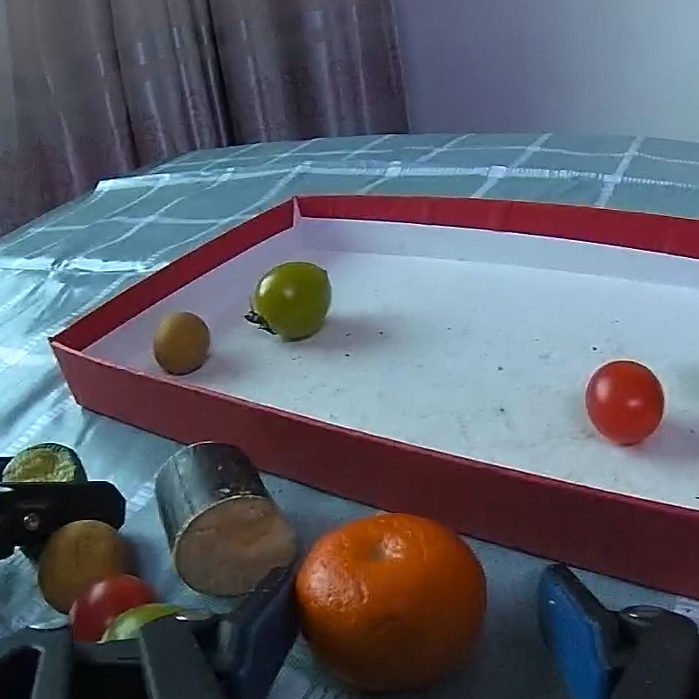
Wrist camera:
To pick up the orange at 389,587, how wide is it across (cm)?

My estimate is 3.8 centimetres.

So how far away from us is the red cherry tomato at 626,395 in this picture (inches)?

About 8.2 inches.

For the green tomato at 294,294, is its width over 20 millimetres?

yes

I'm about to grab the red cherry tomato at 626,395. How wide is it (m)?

That'd be about 0.028 metres.

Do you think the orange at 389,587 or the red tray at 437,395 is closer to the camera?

That's the orange.

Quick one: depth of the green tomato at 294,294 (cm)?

28.5 centimetres from the camera.

